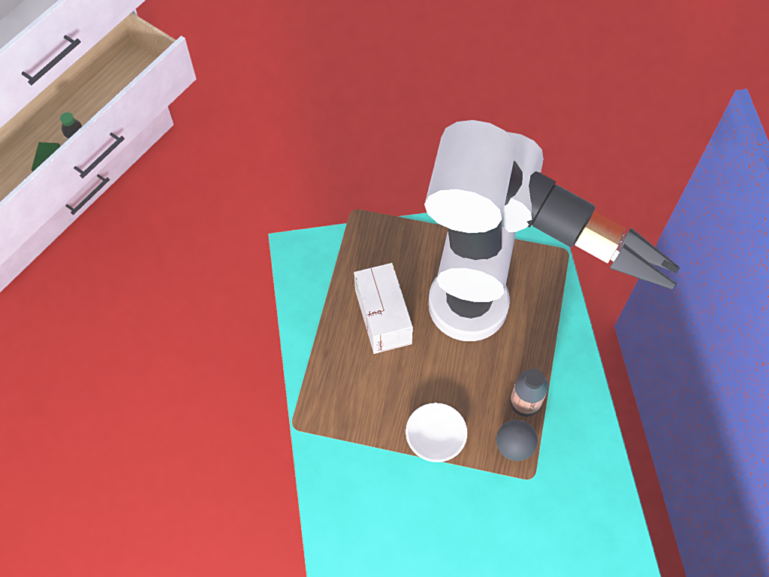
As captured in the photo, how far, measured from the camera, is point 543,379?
1.496 m

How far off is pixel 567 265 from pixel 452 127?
497 millimetres

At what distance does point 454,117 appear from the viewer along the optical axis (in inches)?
107.97

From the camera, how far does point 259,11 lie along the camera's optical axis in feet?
9.601

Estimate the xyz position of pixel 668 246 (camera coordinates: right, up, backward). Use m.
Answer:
(0.598, 0.088, -1.990)

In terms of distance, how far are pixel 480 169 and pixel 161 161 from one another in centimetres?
160.9

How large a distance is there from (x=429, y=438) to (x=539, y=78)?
5.129 feet

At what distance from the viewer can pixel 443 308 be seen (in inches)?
64.57

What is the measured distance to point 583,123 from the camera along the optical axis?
273.2 cm

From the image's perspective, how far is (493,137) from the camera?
129.8 centimetres

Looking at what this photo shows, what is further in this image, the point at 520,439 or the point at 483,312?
the point at 483,312

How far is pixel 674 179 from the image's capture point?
2644 mm

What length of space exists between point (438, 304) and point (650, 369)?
0.789 metres

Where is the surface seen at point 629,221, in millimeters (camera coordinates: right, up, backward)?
(670, 184, -2584)

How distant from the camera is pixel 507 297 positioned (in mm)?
1649

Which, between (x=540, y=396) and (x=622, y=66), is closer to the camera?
(x=540, y=396)

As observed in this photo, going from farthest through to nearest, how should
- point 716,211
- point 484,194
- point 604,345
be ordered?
point 604,345, point 716,211, point 484,194
